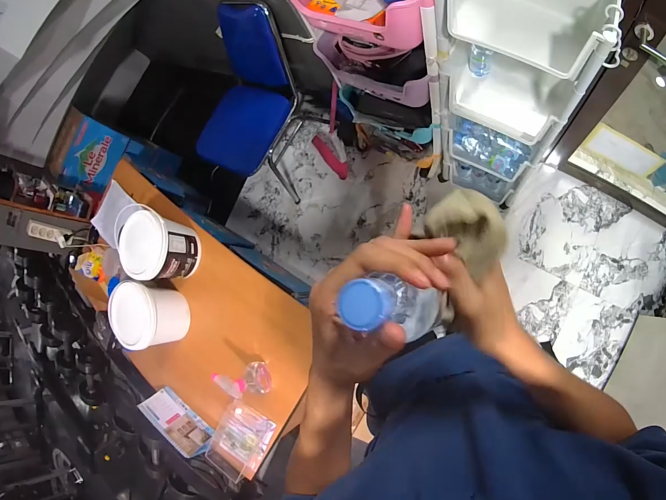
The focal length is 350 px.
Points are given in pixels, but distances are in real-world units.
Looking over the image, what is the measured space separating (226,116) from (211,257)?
82.1 cm

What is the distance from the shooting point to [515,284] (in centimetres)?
147.4

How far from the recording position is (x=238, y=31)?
4.277 ft

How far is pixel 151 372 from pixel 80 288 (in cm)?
47.1

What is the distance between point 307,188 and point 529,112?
128.0 cm

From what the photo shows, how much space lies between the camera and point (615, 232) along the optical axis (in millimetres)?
1361

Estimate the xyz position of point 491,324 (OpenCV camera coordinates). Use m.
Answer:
(0.137, 0.067, 0.275)

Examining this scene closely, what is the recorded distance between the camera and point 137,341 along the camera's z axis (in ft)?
2.866

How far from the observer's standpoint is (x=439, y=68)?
2.413ft

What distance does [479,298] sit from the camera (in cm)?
27.3

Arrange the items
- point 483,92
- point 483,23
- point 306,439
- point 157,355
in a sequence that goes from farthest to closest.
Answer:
1. point 157,355
2. point 483,92
3. point 483,23
4. point 306,439

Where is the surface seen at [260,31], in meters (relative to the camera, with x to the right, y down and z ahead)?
(-0.349, -0.924, 1.243)

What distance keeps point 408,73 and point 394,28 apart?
1.087 feet

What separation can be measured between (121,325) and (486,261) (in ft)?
3.403

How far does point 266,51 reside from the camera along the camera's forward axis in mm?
1314

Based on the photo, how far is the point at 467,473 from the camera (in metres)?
0.257

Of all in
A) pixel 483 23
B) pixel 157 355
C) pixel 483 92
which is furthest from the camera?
pixel 157 355

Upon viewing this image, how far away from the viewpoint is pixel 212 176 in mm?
2077

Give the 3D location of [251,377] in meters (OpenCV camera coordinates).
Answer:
(-0.227, 0.341, 0.873)

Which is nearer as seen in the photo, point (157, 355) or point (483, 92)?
point (483, 92)

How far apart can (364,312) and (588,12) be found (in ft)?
2.669

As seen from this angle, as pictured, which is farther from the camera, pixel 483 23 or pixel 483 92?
pixel 483 92
